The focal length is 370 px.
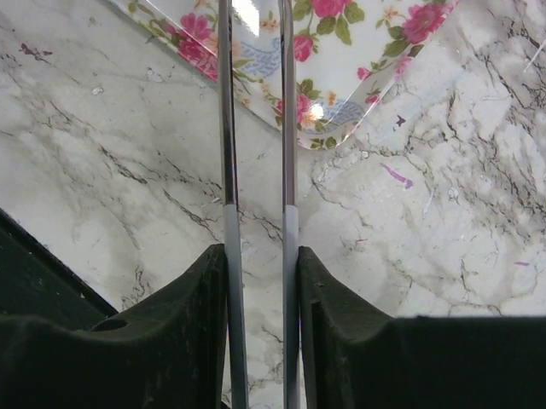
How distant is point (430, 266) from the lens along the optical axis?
0.829ft

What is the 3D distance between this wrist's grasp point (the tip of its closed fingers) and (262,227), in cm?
8.0

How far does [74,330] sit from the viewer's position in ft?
0.762

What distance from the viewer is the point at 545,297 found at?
274mm

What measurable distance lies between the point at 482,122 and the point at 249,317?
0.194m

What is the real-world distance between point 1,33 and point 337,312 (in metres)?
0.209

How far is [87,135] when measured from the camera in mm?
201

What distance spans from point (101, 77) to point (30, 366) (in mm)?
193

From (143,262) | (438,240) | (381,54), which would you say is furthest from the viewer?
(438,240)

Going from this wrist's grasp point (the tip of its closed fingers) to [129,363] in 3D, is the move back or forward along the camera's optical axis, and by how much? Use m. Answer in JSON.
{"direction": "back", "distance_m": 0.102}

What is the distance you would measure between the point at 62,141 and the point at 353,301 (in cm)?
18.3

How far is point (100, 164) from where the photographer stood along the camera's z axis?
0.677 ft

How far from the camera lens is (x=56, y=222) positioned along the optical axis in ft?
0.697

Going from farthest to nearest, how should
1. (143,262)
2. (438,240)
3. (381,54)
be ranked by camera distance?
(438,240) → (143,262) → (381,54)

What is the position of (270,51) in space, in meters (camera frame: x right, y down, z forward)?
(-0.001, -0.081, 0.196)

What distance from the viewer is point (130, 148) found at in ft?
0.674

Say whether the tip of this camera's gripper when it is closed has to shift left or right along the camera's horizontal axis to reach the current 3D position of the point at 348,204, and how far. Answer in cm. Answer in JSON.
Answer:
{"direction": "right", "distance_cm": 5.1}

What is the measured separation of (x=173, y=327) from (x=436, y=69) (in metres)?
0.209

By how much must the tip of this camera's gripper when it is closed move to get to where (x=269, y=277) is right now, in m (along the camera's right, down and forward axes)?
(0.001, 0.028, 0.091)

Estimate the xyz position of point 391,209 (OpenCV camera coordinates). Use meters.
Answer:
(0.076, 0.003, 0.236)

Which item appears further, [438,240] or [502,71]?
[438,240]

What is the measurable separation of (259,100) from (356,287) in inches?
5.46

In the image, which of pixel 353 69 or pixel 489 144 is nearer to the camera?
pixel 353 69

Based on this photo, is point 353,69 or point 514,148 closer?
point 353,69

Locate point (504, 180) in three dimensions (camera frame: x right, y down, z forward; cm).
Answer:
(15.2, -1.6, 24.0)

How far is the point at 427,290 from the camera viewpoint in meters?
0.258

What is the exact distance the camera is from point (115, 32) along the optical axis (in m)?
0.188
